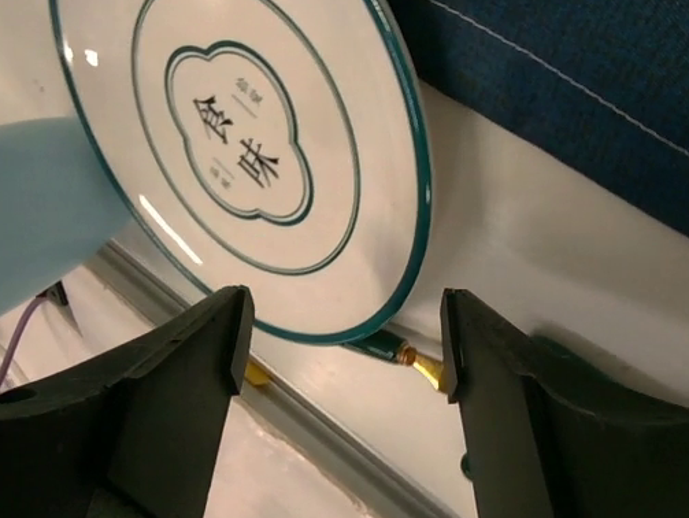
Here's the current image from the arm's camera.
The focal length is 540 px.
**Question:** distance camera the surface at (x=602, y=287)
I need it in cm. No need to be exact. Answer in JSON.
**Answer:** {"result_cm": 14}

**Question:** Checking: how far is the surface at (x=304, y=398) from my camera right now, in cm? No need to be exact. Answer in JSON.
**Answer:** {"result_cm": 30}

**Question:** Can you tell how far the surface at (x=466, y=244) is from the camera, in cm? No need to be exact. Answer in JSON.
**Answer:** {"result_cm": 17}

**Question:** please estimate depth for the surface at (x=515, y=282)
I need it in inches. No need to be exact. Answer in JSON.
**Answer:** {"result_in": 6}

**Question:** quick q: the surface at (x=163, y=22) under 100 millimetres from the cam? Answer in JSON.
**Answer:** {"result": false}

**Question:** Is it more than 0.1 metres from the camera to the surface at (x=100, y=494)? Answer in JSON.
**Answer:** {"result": false}

